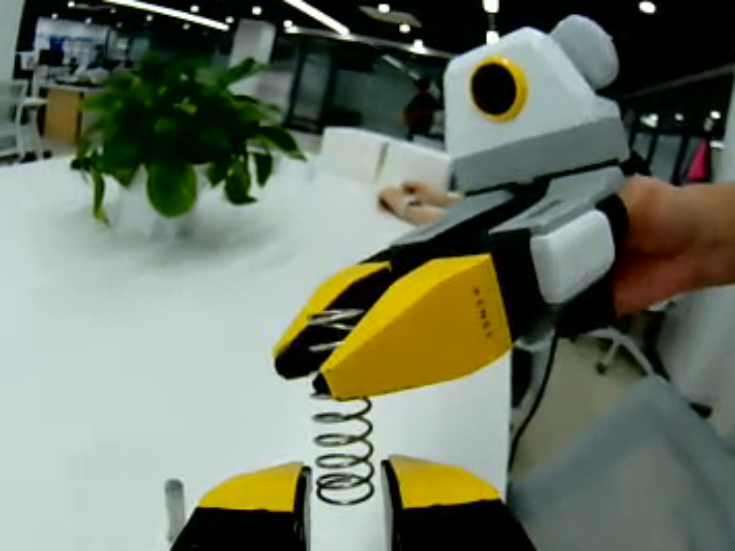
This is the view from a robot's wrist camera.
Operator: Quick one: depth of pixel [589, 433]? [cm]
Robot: 31.9 cm.
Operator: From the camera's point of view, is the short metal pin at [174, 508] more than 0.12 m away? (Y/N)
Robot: Y.
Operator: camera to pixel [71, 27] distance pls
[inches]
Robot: 171.0 in.
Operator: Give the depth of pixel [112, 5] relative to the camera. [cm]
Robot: 457.8 cm.
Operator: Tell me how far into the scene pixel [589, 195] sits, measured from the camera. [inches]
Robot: 5.3 in.
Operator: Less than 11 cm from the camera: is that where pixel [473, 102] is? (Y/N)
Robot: N.
